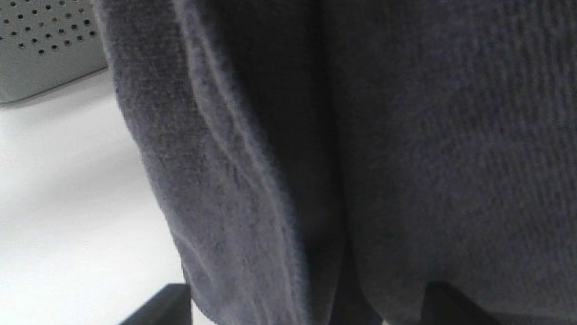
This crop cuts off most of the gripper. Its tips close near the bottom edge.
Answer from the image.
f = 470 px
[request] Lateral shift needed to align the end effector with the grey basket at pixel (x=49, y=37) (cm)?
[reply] Left by 17.2 cm.
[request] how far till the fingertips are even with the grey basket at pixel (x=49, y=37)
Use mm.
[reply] 254 mm.
